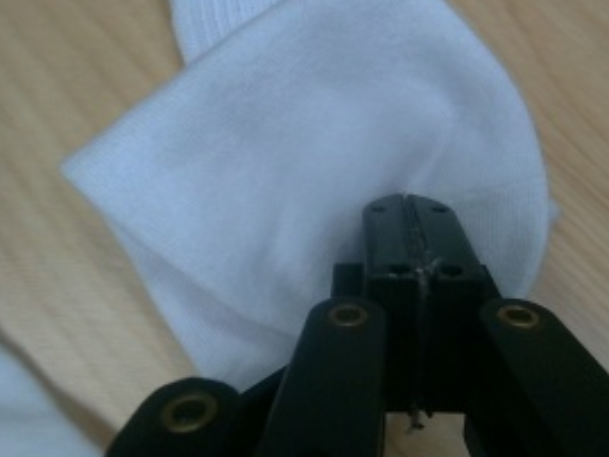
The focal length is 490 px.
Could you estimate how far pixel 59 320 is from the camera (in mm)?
111

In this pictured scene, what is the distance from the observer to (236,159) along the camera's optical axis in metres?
0.098

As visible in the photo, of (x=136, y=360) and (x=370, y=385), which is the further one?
(x=136, y=360)

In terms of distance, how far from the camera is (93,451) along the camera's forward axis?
0.103 m

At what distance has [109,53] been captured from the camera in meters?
0.129

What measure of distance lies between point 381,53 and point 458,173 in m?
0.030

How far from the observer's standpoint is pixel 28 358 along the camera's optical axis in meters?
0.109

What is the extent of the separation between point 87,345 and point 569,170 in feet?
0.400

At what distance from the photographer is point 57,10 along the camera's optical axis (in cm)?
13.2

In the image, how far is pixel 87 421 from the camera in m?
0.106

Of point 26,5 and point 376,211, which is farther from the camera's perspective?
point 26,5

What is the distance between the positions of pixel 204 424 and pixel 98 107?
9.3cm

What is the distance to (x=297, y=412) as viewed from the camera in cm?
5.4

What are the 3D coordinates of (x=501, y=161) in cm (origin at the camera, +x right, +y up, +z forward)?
(4.0, 1.4, 9.7)

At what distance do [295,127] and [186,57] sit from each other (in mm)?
44

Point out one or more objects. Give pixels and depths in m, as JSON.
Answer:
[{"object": "smaller folded sock", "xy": [306, 139], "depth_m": 0.101}]

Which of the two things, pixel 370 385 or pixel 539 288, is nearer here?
pixel 370 385

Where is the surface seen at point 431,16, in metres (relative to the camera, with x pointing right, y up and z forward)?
(0.026, 0.044, 0.099)
